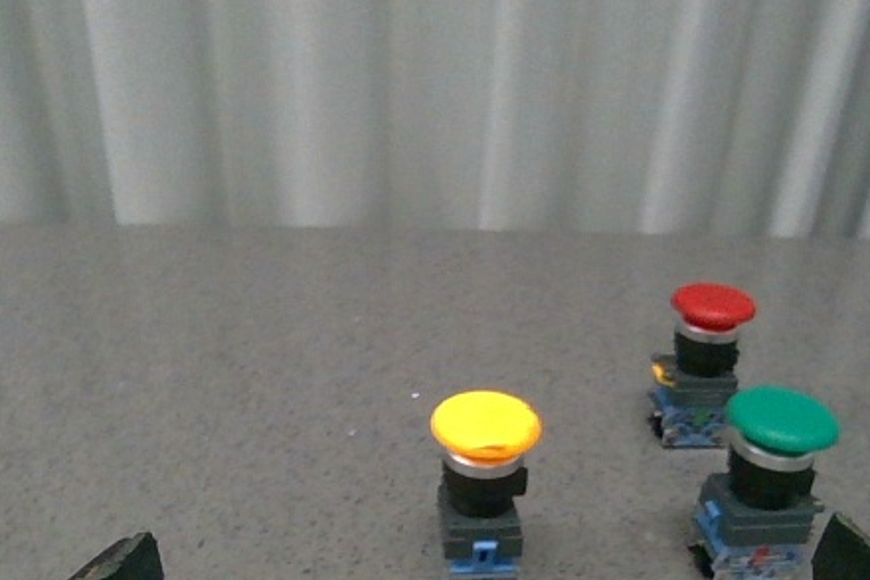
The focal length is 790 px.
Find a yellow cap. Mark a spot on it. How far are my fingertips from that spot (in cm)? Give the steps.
Where the fingertips would meet: pixel (480, 529), depth ≈ 10.2 cm
Yellow cap: pixel (477, 424), depth ≈ 27.3 cm
Forward = object depth - fingertip depth = 27.3 - 10.2 = 17.1 cm
Right of the fingertips ≈ 1.6 cm
Down from the fingertips ≈ -0.5 cm
Total distance = √(forward² + right² + down²) = √(17.1² + 1.6² + (-0.5)²) = 17.2 cm
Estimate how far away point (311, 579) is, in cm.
30.8
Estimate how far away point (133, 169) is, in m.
0.648
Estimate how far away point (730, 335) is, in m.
0.359
